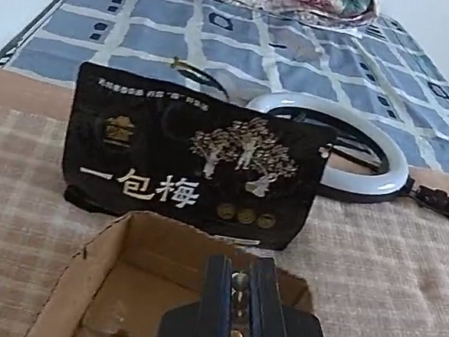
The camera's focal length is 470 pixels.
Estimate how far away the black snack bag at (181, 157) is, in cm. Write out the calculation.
True size ≈ 23.2 cm
Opposite edges: (67, 131), (316, 189)
Size in the image = √((316 - 67)² + (189 - 131)²) = 256 px
Depth = focal length · true size / size in the image = 470 · 23.2 / 256 = 42.6 cm
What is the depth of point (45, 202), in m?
0.427
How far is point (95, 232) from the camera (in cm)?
41.9
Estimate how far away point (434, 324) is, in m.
0.446
